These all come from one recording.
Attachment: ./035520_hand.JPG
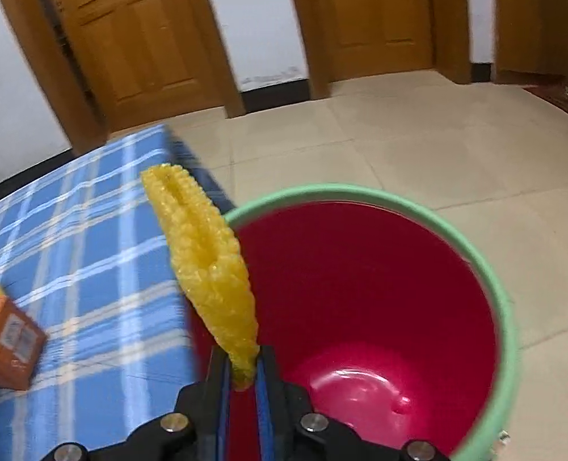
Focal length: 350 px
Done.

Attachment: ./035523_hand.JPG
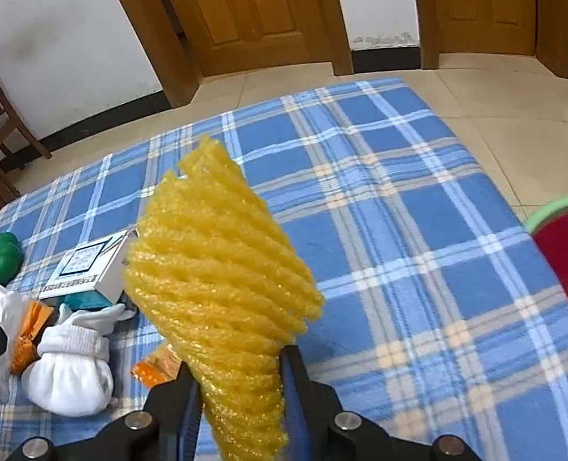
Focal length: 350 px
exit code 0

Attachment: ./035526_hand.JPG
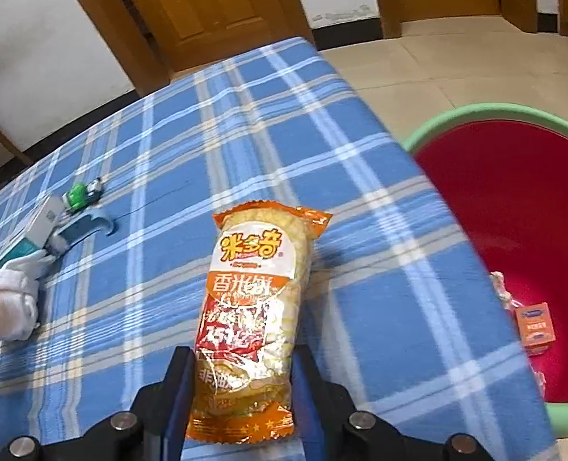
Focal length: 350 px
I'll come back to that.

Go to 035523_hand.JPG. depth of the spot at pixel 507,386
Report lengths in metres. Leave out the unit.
0.13
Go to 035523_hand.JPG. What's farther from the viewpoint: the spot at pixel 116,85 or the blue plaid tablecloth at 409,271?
spot at pixel 116,85
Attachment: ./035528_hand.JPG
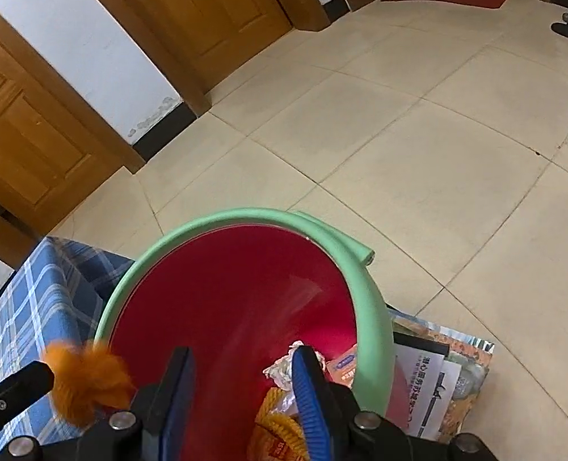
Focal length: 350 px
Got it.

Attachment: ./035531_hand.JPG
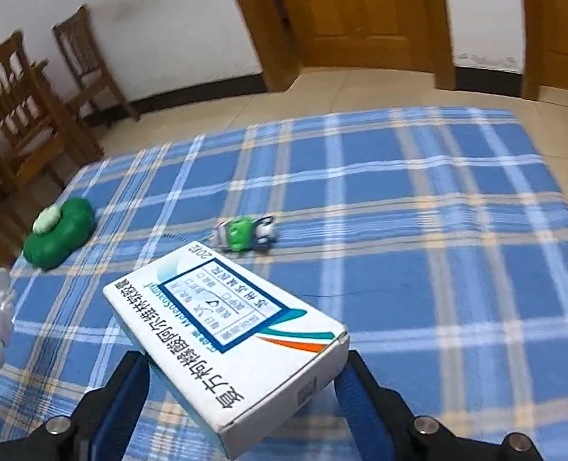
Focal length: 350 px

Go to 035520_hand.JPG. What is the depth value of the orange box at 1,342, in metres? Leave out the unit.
0.14
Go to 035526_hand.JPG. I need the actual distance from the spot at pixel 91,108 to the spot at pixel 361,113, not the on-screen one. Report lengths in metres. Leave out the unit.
2.04
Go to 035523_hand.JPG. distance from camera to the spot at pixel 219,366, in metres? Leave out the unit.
0.09
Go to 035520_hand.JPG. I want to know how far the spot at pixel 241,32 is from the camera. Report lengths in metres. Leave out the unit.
1.46
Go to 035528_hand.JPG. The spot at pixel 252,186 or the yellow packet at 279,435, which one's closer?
yellow packet at 279,435
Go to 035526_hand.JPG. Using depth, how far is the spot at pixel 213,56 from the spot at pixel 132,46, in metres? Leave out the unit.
0.49
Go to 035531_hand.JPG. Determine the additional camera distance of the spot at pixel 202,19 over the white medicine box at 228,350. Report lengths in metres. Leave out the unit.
1.49
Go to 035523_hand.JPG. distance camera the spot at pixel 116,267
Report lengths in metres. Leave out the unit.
0.19
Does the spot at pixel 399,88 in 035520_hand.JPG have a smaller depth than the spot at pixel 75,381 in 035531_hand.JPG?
No.
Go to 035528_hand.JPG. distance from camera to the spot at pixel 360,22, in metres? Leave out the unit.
1.68
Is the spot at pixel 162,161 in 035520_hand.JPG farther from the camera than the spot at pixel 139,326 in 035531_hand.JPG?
Yes.
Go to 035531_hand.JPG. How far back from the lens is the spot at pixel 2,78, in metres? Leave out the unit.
0.96
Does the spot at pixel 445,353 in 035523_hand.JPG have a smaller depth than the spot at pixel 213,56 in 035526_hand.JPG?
Yes.
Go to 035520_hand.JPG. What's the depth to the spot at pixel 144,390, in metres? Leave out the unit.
0.15
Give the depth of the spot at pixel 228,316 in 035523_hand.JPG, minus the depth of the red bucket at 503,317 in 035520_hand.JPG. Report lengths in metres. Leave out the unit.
-0.08
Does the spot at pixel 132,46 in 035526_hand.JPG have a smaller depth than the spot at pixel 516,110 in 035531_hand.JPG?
No.
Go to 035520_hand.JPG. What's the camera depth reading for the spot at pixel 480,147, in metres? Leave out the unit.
1.24
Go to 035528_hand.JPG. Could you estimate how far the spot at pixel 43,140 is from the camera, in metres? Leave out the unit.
1.54
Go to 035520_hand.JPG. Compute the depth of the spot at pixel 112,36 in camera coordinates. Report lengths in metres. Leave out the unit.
1.57
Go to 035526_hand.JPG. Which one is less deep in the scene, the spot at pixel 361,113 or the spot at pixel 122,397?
spot at pixel 122,397
